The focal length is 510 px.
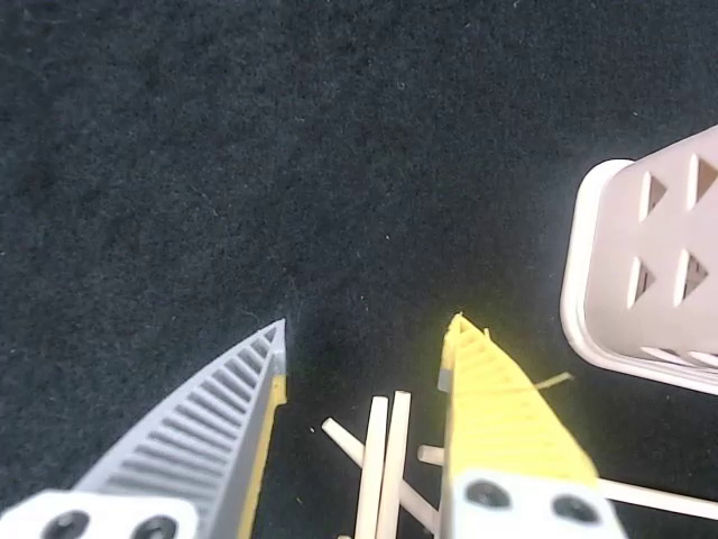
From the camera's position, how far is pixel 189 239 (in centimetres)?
14.5

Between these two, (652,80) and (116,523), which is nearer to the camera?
(116,523)

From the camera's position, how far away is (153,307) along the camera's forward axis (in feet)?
0.462

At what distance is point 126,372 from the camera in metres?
0.137

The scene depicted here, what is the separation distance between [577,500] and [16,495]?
0.429 ft

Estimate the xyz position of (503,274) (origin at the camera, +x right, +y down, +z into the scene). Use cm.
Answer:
(5.1, 0.4, 16.5)

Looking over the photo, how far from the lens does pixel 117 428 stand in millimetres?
135

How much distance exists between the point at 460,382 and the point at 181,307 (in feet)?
0.260

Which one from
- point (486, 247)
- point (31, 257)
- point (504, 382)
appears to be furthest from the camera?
point (486, 247)

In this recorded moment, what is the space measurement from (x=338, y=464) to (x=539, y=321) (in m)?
0.077

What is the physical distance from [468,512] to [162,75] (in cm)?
13.8

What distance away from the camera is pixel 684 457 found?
170 mm

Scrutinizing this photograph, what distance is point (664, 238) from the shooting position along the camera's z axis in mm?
131

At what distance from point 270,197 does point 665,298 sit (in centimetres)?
10.8

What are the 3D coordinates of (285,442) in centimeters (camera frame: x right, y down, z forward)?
(-1.7, 5.1, 14.4)

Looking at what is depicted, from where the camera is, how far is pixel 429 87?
0.168 metres

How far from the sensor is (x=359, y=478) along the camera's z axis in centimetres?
14.7

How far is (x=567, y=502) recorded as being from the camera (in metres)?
0.075

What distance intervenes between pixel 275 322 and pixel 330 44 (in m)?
0.090

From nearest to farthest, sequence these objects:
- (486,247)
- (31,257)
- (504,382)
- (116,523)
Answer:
1. (116,523)
2. (504,382)
3. (31,257)
4. (486,247)

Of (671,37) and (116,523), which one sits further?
(671,37)

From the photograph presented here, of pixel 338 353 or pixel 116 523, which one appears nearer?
pixel 116 523

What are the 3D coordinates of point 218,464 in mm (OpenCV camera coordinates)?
(-21, 34, 85)
